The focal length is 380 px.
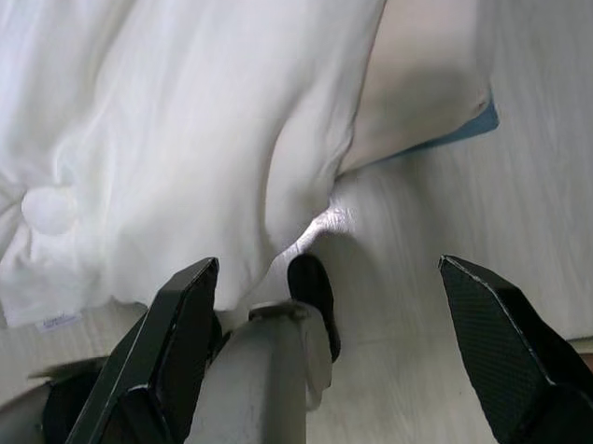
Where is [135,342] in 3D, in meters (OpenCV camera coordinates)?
(-0.031, 0.024, 0.074)

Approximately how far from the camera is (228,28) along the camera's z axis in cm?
18.5

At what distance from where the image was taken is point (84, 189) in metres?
0.200

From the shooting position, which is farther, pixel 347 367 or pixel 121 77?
pixel 347 367

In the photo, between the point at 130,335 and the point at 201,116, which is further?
the point at 201,116

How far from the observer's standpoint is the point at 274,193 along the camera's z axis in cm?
20.7

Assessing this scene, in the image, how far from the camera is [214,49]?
18.6 cm

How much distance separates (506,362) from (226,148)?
154mm

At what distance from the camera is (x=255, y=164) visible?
197 mm

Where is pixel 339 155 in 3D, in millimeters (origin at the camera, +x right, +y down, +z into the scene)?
(23, -35, 200)

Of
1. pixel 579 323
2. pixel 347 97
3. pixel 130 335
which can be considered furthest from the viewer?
pixel 579 323

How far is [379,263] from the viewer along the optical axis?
0.629m

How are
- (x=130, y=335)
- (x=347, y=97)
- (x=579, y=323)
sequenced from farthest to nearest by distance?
(x=579, y=323) > (x=347, y=97) > (x=130, y=335)

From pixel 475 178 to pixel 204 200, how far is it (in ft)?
1.770

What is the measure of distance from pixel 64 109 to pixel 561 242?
698 millimetres

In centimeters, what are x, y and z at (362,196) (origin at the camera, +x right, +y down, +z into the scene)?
(11.0, -4.3, 62.8)

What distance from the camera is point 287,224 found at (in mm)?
219

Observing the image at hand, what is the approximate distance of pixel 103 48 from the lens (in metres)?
0.190

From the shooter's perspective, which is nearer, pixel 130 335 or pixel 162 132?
pixel 130 335

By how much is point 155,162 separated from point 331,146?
3.60 inches

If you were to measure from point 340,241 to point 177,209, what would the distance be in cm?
45.4

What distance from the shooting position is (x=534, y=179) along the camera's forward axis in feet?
2.003
